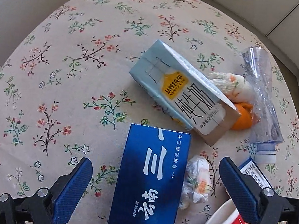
From the image, the width of the pale blue milk carton seen at (177, 89) is estimated at 5.5 cm.
distance from the dark blue box seen at (150, 185) to the floral tablecloth seen at (59, 92) is roughly 14.6 cm
In terms of distance to the camera, between the dark blue box seen at (150, 185) and the pale blue milk carton seen at (177, 89) the larger belongs to the pale blue milk carton.
